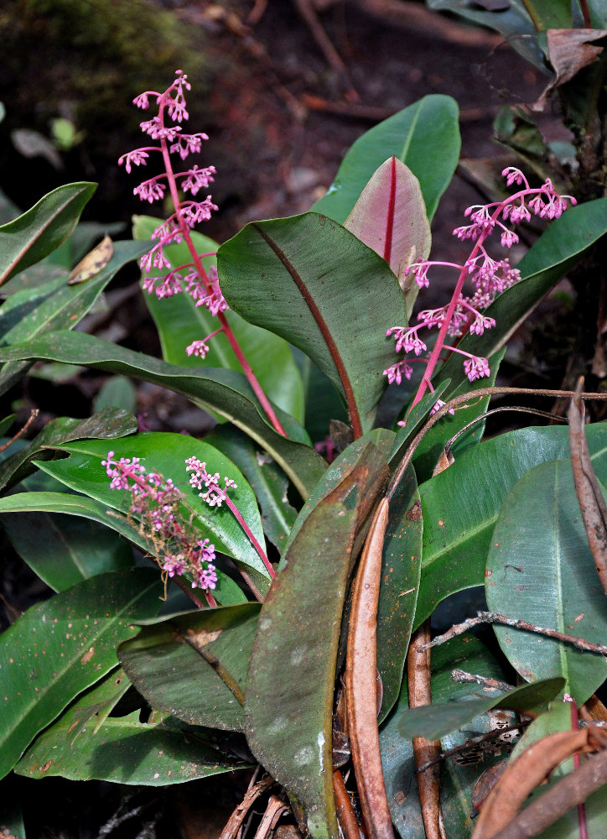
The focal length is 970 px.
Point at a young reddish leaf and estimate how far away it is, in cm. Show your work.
Location: (394, 221)
Edge pixels: (382, 164), (409, 315)
Size in the image = √((409 - 382)² + (315 - 164)²) = 153 px
Physical size ≈ 7.7 cm
Depth = focal length · physical size / size in the image = 970 · 7.7 / 153 = 48.8 cm
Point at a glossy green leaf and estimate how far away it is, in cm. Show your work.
Location: (397, 586)
Edge pixels: (385, 717), (410, 466)
Size in the image = √((410 - 385)² + (717 - 466)²) = 252 px
Physical size ≈ 11.3 cm
Depth = focal length · physical size / size in the image = 970 · 11.3 / 252 = 43.5 cm
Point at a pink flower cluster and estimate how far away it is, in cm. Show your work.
Location: (184, 208)
Edge pixels: (178, 70), (194, 354)
Size in the image = √((194 - 178)² + (354 - 70)²) = 284 px
Physical size ≈ 14.0 cm
Depth = focal length · physical size / size in the image = 970 · 14.0 / 284 = 47.8 cm
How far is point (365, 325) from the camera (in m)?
0.471
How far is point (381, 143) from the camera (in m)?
0.578
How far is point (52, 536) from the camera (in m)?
0.547
